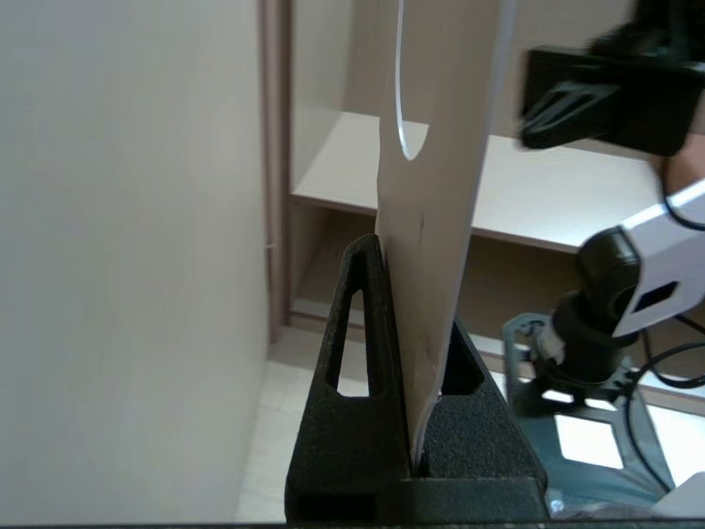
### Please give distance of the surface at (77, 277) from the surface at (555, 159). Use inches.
48.0

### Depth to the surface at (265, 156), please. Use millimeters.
940

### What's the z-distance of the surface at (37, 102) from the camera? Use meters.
0.330

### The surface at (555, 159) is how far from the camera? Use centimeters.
129.6

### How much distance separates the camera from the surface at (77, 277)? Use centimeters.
40.2

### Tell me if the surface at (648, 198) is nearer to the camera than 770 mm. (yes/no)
No

